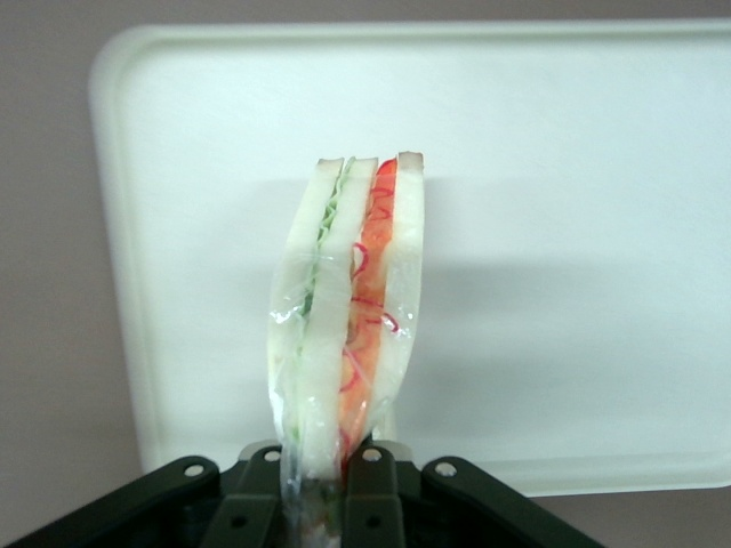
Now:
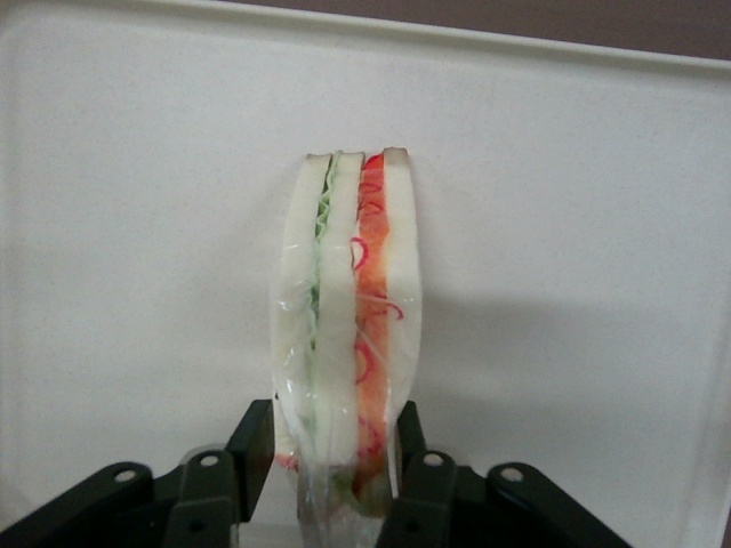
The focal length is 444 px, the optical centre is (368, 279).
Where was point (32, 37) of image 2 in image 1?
[159, 79]
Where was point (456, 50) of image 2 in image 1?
[519, 43]
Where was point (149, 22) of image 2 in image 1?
[255, 51]
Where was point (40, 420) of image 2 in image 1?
[196, 402]
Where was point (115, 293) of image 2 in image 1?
[249, 288]
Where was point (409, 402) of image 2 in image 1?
on the gripper
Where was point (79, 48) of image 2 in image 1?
[198, 82]
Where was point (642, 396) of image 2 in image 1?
[699, 318]
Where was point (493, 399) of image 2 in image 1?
[574, 336]
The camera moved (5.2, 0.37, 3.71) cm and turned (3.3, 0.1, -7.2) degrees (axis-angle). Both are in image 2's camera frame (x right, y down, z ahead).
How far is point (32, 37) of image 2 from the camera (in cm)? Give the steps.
In image 1: (159, 79)
Lens distortion: small
With the camera's turn undone = (159, 79) rotated by (-3.3, -0.1, 7.2) degrees = (188, 85)
Parallax in x = 188 - 32 = 156 px
Pixels from centre = 188 - 368 = -180 px
Depth = (focal length * move right - pixels from centre * move ahead) / parallax = (444 * 5.2 - (-180) * 3.71) / 156 = (2308.8 - (-667.8)) / 156 = 2976.6 / 156 = 19.1 cm
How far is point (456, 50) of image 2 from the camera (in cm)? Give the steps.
In image 1: (519, 43)
Lens distortion: small
With the camera's turn undone = (519, 43) rotated by (-3.3, -0.1, 7.2) degrees = (540, 95)
Parallax in x = 540 - 456 = 84 px
Pixels from centre = 540 - 368 = 172 px
Depth = (focal length * move right - pixels from centre * move ahead) / parallax = (444 * 5.2 - 172 * 3.71) / 84 = (2308.8 - 638.12) / 84 = 1670.68 / 84 = 19.9 cm
